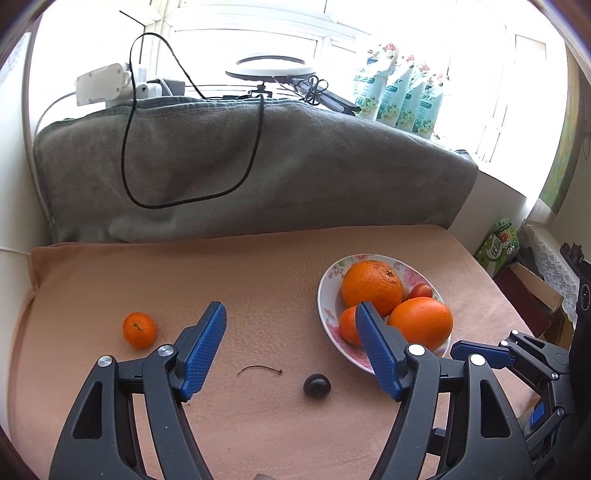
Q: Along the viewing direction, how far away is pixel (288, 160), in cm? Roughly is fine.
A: 26 centimetres
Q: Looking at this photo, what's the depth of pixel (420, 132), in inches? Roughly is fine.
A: 19 inches
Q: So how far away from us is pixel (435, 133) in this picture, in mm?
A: 1146 millimetres
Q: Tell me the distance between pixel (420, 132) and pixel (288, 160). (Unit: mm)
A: 463 millimetres
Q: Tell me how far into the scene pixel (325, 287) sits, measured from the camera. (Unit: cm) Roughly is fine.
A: 25 centimetres
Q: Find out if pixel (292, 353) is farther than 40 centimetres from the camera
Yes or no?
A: no
